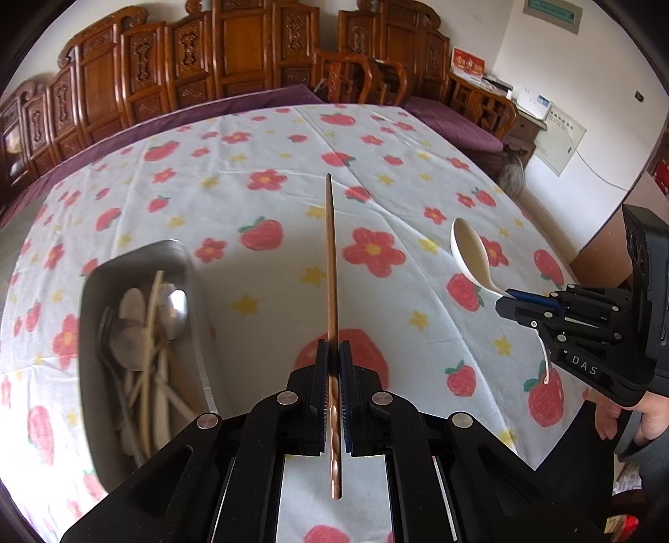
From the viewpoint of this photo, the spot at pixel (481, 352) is 22.9 cm away.
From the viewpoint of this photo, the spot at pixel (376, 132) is 46.8 cm away.
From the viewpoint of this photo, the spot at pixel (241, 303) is 23.0 cm away.
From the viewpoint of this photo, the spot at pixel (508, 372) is 21.8 cm away.
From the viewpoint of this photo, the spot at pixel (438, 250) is 29.6 cm away.
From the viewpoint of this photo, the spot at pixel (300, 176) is 34.5 cm away.
